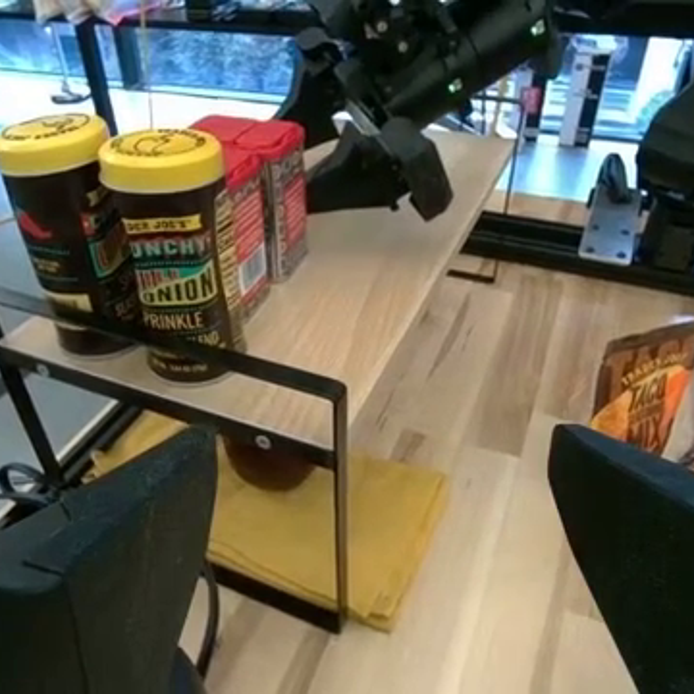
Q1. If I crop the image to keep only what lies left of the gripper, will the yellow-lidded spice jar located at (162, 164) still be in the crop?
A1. yes

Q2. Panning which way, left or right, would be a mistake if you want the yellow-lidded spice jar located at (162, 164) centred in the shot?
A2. right

